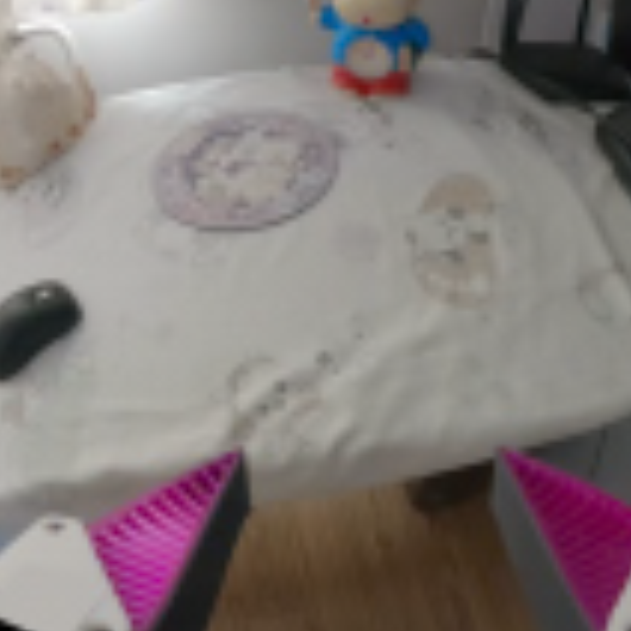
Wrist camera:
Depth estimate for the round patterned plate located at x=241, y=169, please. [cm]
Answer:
About 59.4 cm.
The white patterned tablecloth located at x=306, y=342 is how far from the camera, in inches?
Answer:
About 18.1 in.
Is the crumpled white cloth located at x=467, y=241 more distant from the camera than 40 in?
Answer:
No.
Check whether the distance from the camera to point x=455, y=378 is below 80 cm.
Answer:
Yes.
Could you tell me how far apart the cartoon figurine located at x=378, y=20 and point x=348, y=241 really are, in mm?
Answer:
About 287 mm.
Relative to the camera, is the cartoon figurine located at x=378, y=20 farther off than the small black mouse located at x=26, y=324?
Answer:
Yes.
